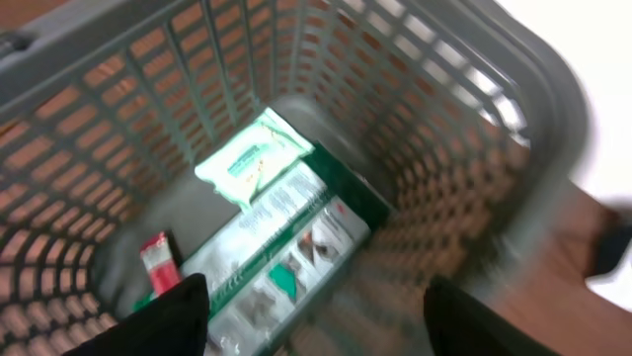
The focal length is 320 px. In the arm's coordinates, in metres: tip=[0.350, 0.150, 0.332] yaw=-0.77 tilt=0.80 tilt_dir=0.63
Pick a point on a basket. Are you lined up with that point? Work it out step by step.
Basket: pixel (433, 94)
Going straight down, the gripper lands at: (271, 288)
Gap right in the image ~ 0.139 m
Gap up in the image ~ 0.180 m
Image right, in the arm's axes = (cos(yaw), sin(yaw)) = (cos(-0.77), sin(-0.77)) = (0.718, -0.696)
Image up, in the arm's axes = (-sin(yaw), cos(yaw)) = (0.696, 0.718)
Move = gap right * image right + gap up * image up = 0.139 * (0.718, -0.696) + 0.180 * (0.696, 0.718) = (0.225, 0.032) m
Goal = tip + move = (0.350, 0.150) + (0.225, 0.032) = (0.575, 0.182) m
Distance to move = sqrt(0.225**2 + 0.032**2) = 0.227 m
Lined up (within 0.02 m)? 0.227 >= 0.02, so no
